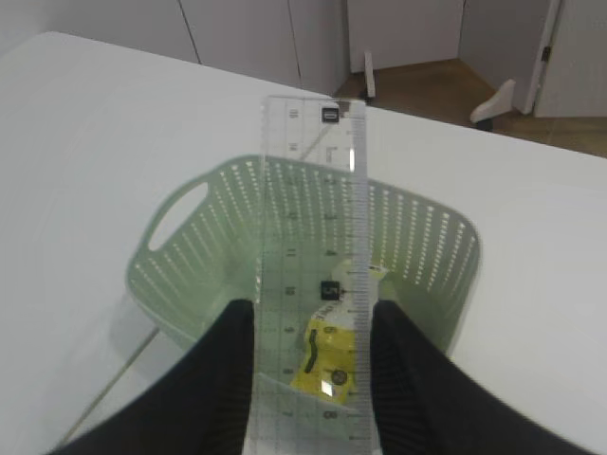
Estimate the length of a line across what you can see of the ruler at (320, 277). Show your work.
Actual size ≈ 3.0 cm
Edge pixels: (257, 275), (367, 280)
Size in the image = √((367 − 257)² + (280 − 275)²) = 110 px
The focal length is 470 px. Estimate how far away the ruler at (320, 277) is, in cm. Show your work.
Depth = focal length × actual size ÷ size in the image = 470 × 3.0 ÷ 110 = 12.8 cm
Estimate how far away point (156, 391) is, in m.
0.08
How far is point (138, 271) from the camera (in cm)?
31.8
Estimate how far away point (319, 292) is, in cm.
12.5
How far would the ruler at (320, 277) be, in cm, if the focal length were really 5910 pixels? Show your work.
Depth = focal length × actual size ÷ size in the image = 5910 × 3.0 ÷ 110 = 161.2 cm
